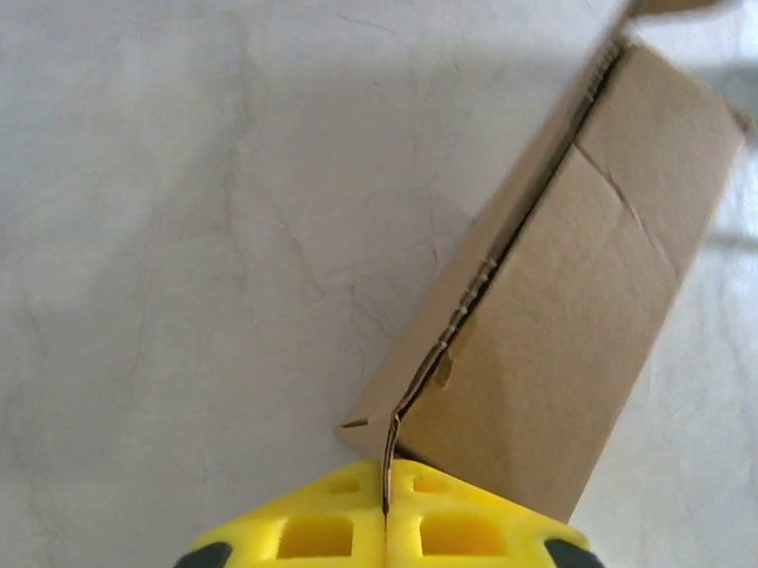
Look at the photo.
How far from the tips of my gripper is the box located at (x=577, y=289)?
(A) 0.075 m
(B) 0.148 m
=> A
